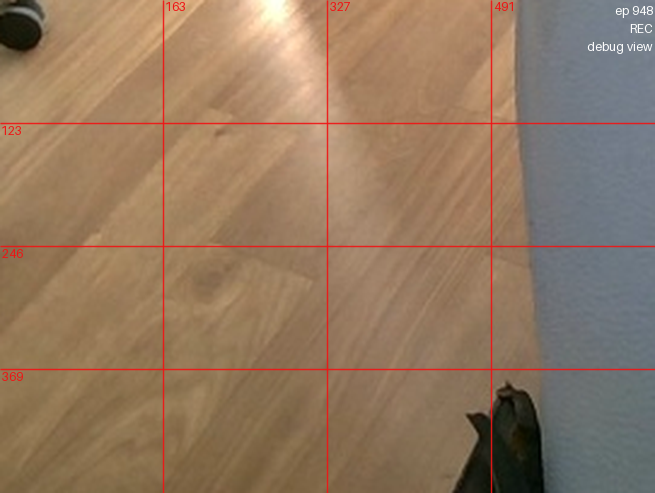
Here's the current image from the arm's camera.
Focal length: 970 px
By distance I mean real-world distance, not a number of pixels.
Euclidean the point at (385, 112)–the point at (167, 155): 8.0in
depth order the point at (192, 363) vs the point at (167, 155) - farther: the point at (167, 155)
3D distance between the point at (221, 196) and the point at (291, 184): 2.5in
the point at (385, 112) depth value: 33.0in
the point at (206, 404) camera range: 27.8in
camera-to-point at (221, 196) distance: 32.9in
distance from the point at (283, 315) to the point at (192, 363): 3.0in
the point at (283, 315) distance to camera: 28.8in
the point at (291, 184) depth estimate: 32.2in
